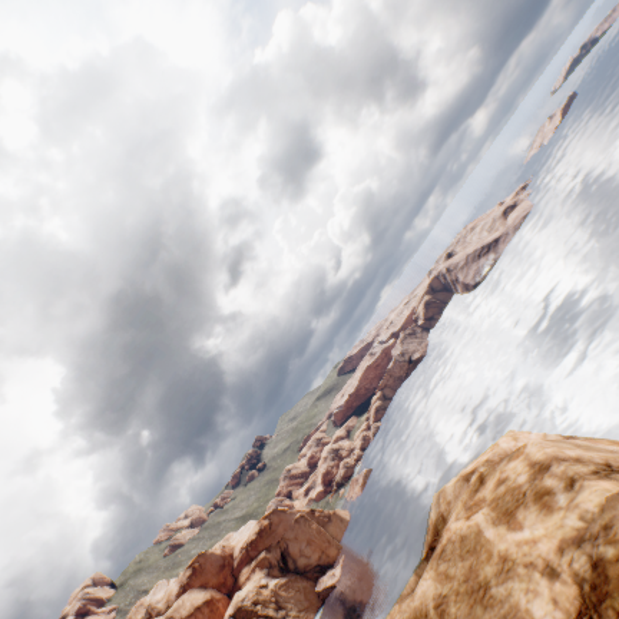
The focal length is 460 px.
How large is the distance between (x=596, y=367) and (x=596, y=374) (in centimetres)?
142

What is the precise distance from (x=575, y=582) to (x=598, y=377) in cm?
6643

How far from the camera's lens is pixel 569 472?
300 cm

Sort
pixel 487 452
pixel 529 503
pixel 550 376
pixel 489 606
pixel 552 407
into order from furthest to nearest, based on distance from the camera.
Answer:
pixel 550 376
pixel 552 407
pixel 487 452
pixel 529 503
pixel 489 606

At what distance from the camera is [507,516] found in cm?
326

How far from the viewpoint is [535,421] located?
6530 cm

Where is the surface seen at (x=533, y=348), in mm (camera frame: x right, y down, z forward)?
(37460, 7736, 82033)

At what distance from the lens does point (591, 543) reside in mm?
2464

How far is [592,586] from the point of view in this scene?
2.29 metres

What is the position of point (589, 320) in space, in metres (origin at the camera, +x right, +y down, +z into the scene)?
(39.91, 2.52, 71.18)

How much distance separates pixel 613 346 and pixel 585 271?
26821 millimetres

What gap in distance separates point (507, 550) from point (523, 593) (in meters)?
0.37

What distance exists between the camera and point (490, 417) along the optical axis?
259ft

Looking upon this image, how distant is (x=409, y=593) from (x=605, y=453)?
246 cm

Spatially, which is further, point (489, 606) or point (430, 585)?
point (430, 585)

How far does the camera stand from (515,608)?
8.82 feet

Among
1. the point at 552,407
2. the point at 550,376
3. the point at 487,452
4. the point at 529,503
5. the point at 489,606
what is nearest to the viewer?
the point at 489,606

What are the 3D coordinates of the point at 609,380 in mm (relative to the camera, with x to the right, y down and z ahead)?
(34632, 9040, 56860)

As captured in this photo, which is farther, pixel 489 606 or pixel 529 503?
pixel 529 503

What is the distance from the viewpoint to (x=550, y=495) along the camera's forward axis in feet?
9.86

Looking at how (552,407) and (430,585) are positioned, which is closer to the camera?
(430,585)

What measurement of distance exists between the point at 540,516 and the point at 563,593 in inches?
22.7

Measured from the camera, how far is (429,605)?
355 cm
